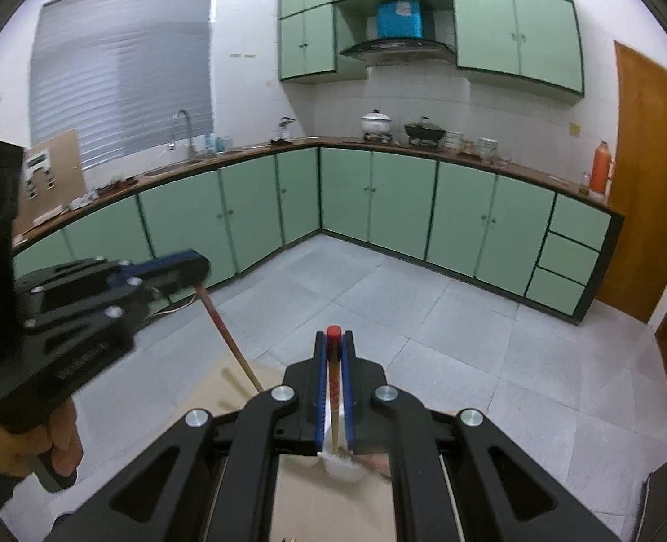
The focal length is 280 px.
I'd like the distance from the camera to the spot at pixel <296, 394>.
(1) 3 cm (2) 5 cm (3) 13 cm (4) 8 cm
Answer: (4)
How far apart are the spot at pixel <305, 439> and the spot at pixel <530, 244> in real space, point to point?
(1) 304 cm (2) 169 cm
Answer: (2)
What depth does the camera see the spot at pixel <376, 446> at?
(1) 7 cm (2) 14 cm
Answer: (1)
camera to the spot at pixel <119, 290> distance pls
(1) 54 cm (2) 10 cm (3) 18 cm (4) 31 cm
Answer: (2)
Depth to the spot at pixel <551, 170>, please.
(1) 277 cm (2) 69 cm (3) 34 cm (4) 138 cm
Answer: (4)
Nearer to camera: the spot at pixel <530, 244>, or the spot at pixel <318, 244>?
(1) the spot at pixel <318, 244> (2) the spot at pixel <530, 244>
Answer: (2)
